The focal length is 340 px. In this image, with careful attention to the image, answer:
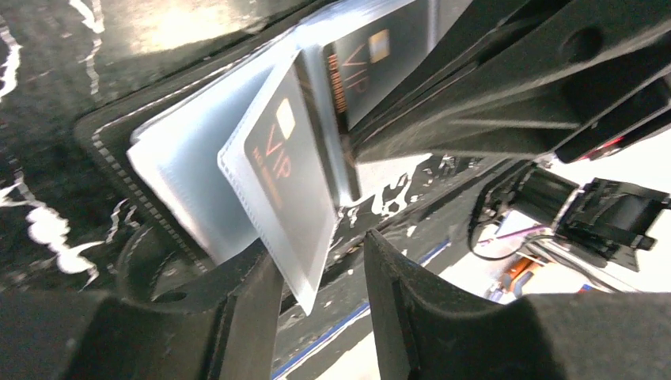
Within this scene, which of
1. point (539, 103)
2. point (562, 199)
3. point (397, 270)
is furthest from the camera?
point (562, 199)

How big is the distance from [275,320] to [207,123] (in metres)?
0.07

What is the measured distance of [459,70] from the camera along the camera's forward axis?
108mm

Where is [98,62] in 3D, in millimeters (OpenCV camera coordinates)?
(-62, -35, 91)

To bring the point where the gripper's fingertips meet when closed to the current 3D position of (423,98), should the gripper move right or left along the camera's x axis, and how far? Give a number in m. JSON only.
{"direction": "right", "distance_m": 0.034}

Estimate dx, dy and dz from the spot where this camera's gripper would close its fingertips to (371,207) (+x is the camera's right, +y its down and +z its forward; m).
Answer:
(0.030, -0.009, 0.078)

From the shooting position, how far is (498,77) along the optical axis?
0.327ft

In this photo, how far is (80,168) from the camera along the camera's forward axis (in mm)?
101

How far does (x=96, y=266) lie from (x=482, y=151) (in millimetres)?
153

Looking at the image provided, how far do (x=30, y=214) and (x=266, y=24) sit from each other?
0.308 ft

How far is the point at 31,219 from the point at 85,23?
2.29 inches

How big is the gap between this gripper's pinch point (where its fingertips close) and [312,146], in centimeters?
3.9

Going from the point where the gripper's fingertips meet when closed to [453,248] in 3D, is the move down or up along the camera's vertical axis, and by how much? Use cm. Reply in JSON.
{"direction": "down", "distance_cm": 4.6}

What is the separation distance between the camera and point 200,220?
4.96 inches

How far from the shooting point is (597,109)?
0.11 m

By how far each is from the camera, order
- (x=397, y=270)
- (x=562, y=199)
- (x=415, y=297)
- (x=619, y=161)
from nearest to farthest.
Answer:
(x=415, y=297)
(x=397, y=270)
(x=562, y=199)
(x=619, y=161)

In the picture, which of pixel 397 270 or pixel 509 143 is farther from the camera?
pixel 509 143

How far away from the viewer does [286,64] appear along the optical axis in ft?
0.38

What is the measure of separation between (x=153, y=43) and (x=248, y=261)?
69 mm

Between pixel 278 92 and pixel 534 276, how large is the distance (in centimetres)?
79.0

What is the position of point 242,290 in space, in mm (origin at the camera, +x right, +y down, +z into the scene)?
(-20, 23, 80)

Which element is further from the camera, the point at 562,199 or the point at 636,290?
the point at 636,290

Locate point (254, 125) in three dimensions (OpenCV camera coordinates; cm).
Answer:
(-2.0, -1.8, 9.3)

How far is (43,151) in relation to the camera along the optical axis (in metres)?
0.09

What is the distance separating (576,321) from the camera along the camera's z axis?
0.03 metres

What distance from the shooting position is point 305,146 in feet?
0.43
